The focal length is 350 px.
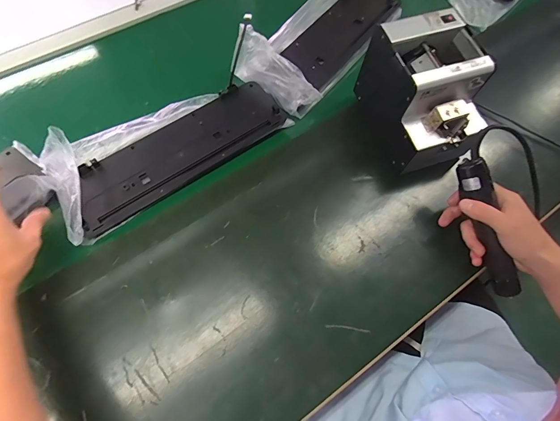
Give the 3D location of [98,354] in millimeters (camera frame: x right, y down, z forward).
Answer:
(-232, 184, 439)

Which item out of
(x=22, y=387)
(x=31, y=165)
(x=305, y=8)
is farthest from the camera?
(x=305, y=8)

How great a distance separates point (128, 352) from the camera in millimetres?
444

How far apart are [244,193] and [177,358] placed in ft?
0.812

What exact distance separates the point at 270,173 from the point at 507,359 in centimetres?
47.1

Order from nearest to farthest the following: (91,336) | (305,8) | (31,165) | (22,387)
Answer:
(22,387), (91,336), (31,165), (305,8)

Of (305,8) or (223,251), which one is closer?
(223,251)

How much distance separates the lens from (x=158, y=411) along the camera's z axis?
1.371 ft

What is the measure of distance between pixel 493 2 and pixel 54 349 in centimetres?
101.5

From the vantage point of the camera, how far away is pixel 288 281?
0.487 metres

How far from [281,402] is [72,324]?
0.287 metres

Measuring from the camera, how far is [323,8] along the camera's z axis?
0.680 meters

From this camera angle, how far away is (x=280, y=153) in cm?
55.7

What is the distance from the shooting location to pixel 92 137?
550 mm

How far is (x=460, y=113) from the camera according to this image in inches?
19.53

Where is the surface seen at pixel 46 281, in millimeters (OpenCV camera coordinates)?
(-315, 96, 465)

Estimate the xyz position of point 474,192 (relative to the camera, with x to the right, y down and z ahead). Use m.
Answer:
(0.265, -0.024, 0.470)

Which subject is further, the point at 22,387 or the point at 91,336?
the point at 91,336

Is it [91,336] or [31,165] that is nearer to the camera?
[91,336]

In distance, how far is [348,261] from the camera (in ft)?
1.646

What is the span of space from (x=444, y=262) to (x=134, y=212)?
18.47 inches

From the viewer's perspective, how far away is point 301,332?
0.462 m

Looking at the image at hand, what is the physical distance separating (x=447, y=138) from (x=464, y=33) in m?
0.151
